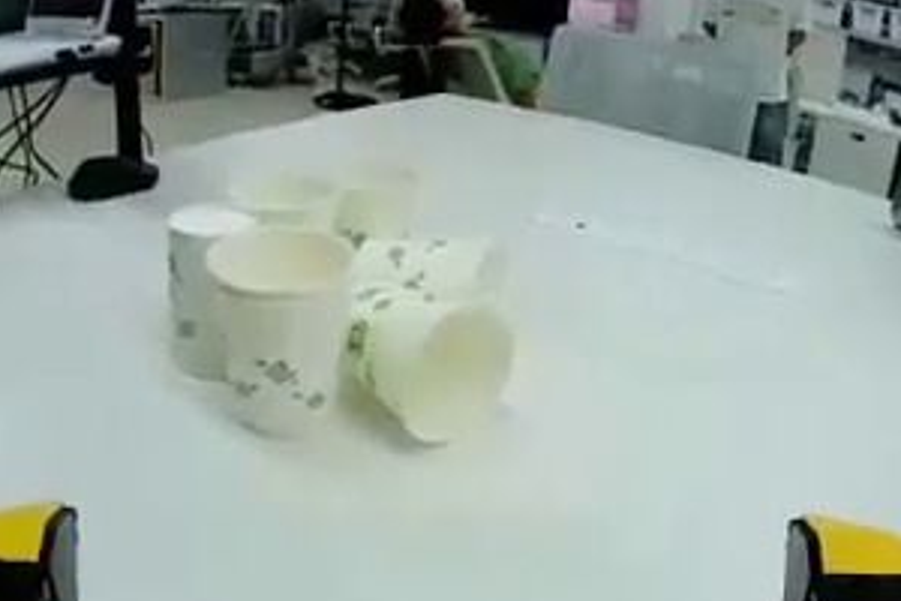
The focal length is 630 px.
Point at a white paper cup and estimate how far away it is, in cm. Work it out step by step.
Location: (280, 277)
Edges: (279, 229), (279, 434)
Size in pixels = 434 - 229 = 205 px
Real size: about 10.4 cm
Distance from the camera = focal length * real size / size in pixels = 630 * 10.4 / 205 = 32.0 cm
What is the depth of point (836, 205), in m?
0.844
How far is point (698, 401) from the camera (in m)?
0.354
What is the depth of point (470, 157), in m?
0.869
